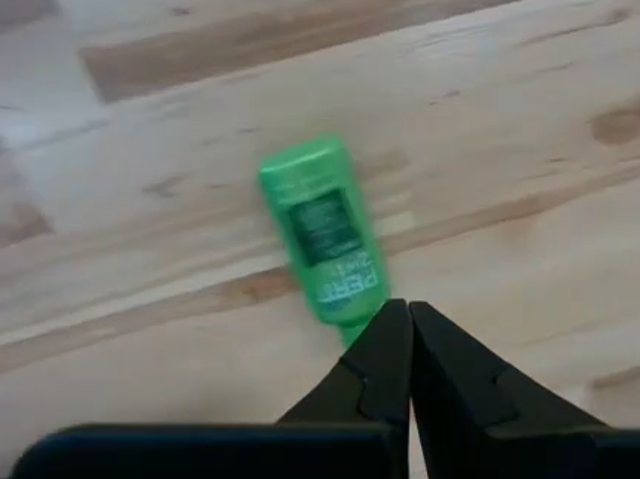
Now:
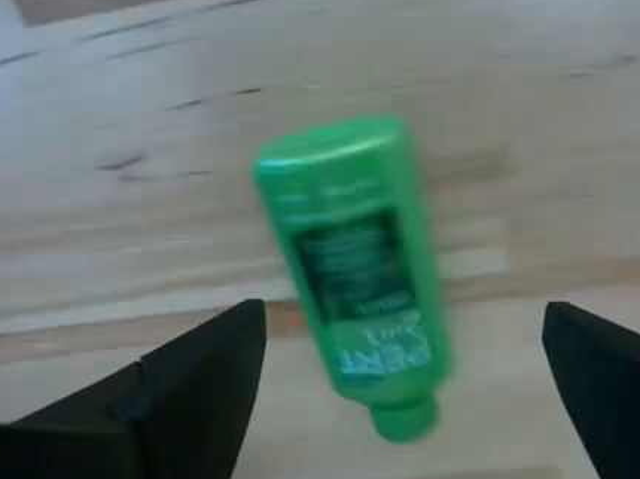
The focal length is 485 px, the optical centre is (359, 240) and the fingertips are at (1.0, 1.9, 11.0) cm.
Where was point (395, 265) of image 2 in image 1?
[346, 222]
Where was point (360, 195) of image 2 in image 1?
[323, 181]
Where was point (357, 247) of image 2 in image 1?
[324, 214]
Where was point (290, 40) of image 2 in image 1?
[271, 98]
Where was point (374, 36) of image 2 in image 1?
[319, 92]
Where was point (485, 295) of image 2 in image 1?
[405, 246]
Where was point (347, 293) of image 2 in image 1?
[321, 243]
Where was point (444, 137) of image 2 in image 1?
[364, 146]
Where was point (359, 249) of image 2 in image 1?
[325, 215]
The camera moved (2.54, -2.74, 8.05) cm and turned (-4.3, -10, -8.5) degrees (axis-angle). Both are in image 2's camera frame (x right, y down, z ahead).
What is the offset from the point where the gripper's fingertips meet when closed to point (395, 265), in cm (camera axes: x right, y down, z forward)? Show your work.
In image 1: (346, 222)
Lens distortion: small
Corrected for the turn = (346, 222) rotated by (4.3, 10, 8.5) degrees = (437, 190)
Shift in y = 190 - 265 = -75 px
Pixels from centre = 190 - 240 = -50 px
Depth = (focal length * move down - pixels from centre * move ahead) / shift = (485 * (-2.74) - (-50) * 8.05) / (-75) = (-1328.9 - (-402.5)) / (-75) = -926.4 / (-75) = 12.4 cm
Right of the camera = (x - centre x) * depth / focal length = (395 - 359) * 12.4 / 485 = 0.9 cm
Down from the camera = (y - centre y) * depth / focal length = (265 - 240) * 12.4 / 485 = 0.6 cm
From the fingertips = (right, down, depth) - fingertips = (0.9, 0.6, 12.4) - (1.0, 1.9, 11.0) = (-0.1, -1.3, 1.4) cm
Between the fingers? no
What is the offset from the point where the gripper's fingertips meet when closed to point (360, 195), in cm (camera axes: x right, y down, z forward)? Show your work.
In image 1: (323, 181)
Lens distortion: small
Corrected for the turn = (323, 181) rotated by (4.3, 10, 8.5) degrees = (420, 145)
Shift in x = 420 - 360 = 60 px
Pixels from centre = 420 - 359 = 61 px
Depth = (focal length * move right - pixels from centre * move ahead) / shift = (485 * 2.54 - 61 * 8.05) / 60 = (1231.9 - 491.05) / 60 = 740.85 / 60 = 12.3 cm
Right of the camera = (x - centre x) * depth / focal length = (360 - 359) * 12.3 / 485 = 0.0 cm
Down from the camera = (y - centre y) * depth / focal length = (195 - 240) * 12.3 / 485 = -1.1 cm
From the fingertips = (right, down, depth) - fingertips = (0.0, -1.1, 12.3) - (1.0, 1.9, 11.0) = (-1.0, -3.0, 1.3) cm
Between the fingers? no
